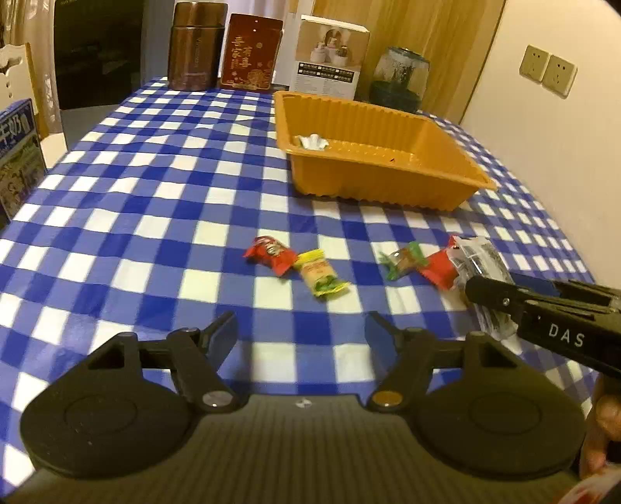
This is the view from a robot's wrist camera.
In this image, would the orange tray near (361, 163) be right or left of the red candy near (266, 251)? right
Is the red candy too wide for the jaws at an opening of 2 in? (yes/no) no
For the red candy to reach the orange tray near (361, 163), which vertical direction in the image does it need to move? up
